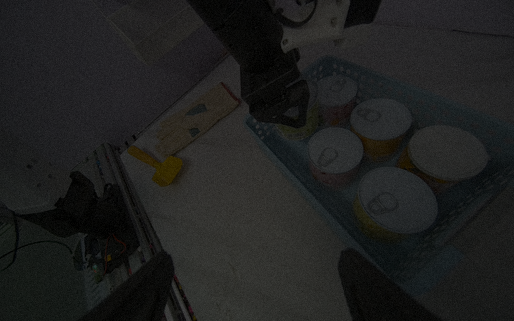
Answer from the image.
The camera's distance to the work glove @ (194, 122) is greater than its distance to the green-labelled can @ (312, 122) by nineteen centimetres.
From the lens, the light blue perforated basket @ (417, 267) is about seventeen centimetres away.
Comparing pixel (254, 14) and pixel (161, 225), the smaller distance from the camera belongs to pixel (254, 14).
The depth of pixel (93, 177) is fifty-two centimetres.
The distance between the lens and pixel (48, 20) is forty-one centimetres.
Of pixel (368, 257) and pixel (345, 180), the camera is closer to pixel (368, 257).
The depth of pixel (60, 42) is forty-four centimetres.
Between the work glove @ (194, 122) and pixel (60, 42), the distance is thirty-six centimetres.
